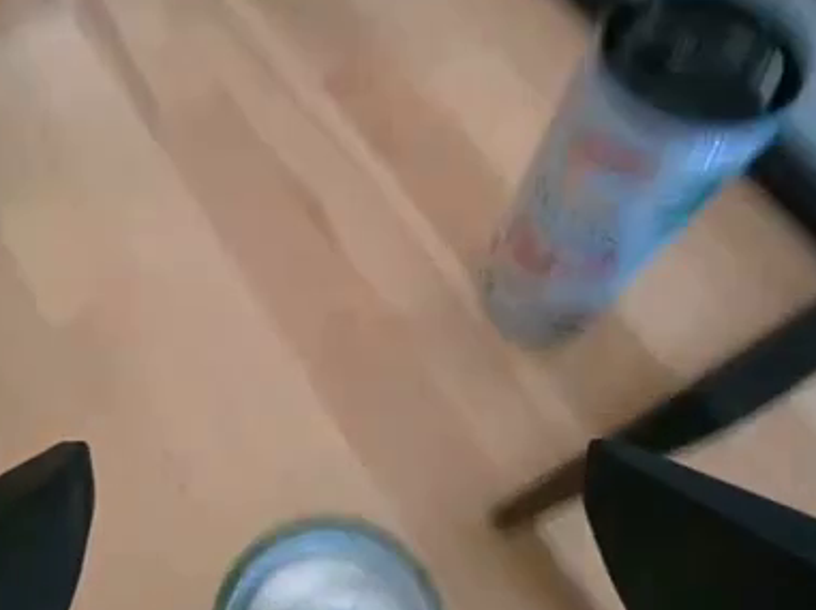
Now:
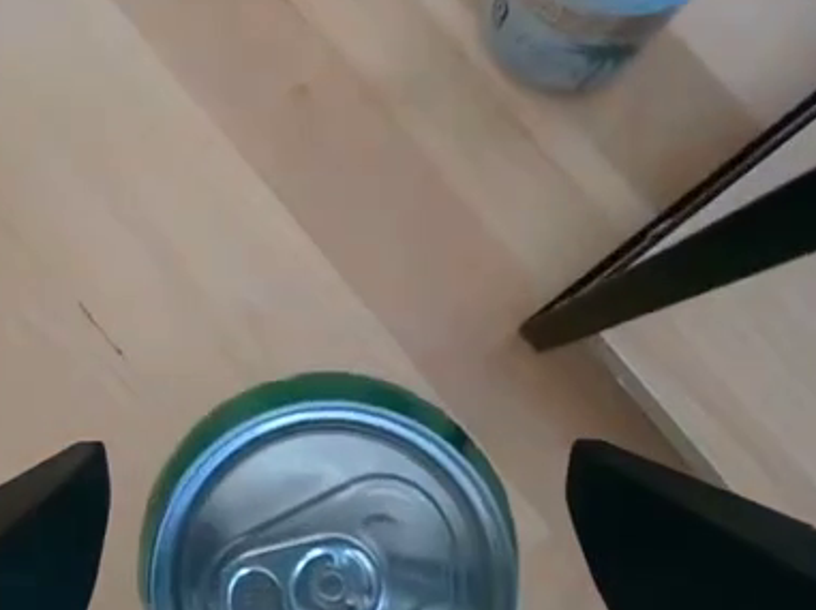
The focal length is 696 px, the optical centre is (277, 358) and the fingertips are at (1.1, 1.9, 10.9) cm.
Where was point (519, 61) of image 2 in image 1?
[504, 317]
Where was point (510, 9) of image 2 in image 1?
[496, 281]
